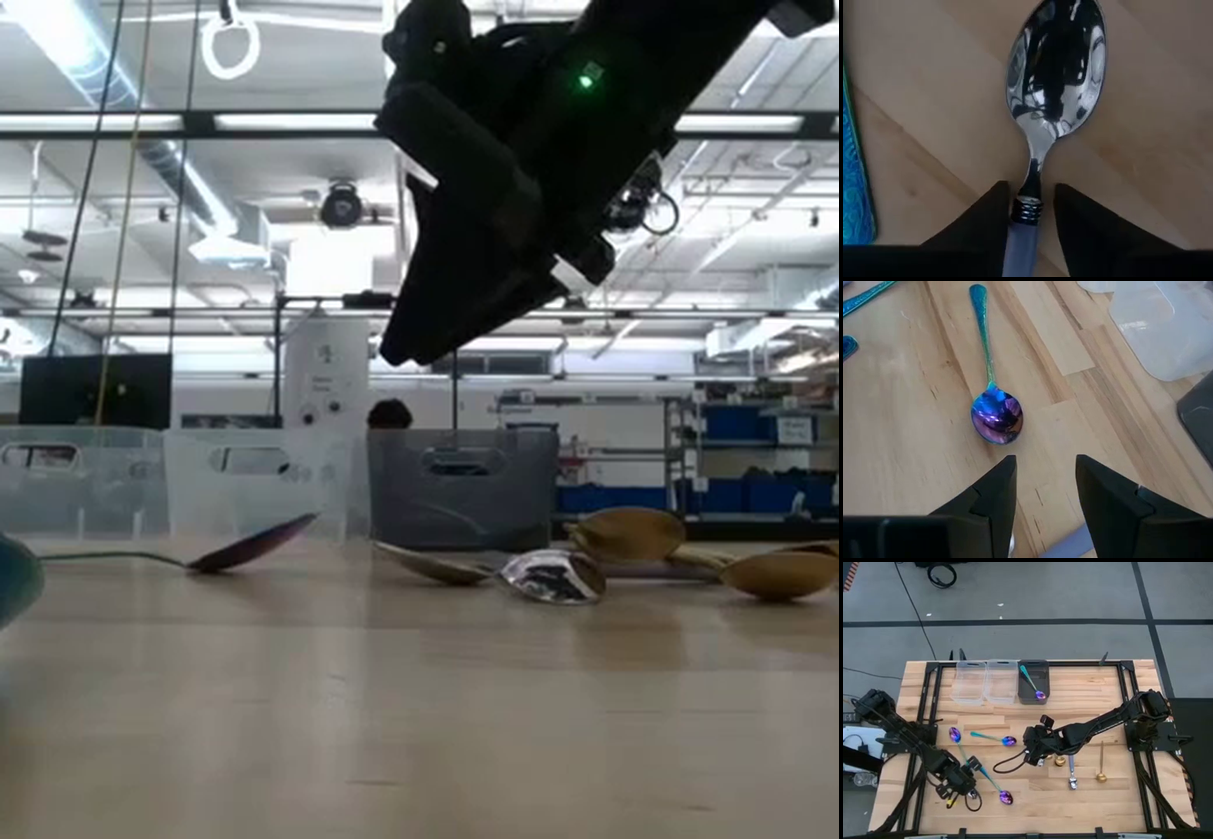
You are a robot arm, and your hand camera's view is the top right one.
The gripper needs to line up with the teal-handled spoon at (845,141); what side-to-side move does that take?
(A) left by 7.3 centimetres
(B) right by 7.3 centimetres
A
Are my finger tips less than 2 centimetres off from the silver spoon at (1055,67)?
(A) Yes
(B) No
B
